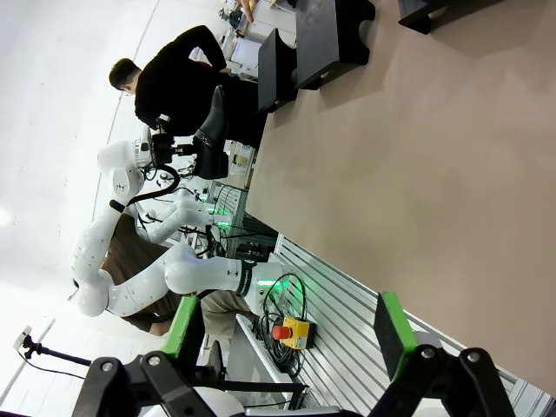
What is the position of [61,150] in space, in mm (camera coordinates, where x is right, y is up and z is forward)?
(-3500, 1038, 4150)

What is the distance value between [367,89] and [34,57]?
20.110 feet

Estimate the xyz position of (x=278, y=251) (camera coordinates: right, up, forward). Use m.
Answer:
(-0.001, -0.134, 1.158)

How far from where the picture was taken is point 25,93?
3.842 meters

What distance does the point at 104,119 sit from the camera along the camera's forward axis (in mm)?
4370

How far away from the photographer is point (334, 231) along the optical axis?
54.9 centimetres

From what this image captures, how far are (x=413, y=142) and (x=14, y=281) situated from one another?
534.8 centimetres

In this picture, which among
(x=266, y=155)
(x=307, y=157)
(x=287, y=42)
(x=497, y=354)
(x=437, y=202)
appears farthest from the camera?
(x=287, y=42)

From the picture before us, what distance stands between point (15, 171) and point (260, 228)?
4.638 m

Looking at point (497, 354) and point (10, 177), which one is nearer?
point (497, 354)

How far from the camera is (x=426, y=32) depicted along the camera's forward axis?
0.380m

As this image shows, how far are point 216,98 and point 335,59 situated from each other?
0.431m

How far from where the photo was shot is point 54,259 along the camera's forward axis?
162.78 inches

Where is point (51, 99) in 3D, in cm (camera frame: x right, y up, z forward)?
(-378.8, 193.1, 402.9)

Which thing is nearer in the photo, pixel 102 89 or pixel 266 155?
pixel 266 155

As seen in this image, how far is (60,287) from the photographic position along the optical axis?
151.53 inches

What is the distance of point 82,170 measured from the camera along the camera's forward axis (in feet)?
14.074

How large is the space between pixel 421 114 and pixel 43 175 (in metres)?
5.455

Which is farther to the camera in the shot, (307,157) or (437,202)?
(307,157)

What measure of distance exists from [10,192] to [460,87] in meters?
5.858

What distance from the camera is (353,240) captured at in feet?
1.607

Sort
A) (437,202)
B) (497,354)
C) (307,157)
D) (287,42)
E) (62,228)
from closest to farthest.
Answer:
1. (497,354)
2. (437,202)
3. (307,157)
4. (287,42)
5. (62,228)

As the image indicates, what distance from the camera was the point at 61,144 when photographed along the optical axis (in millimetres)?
4147
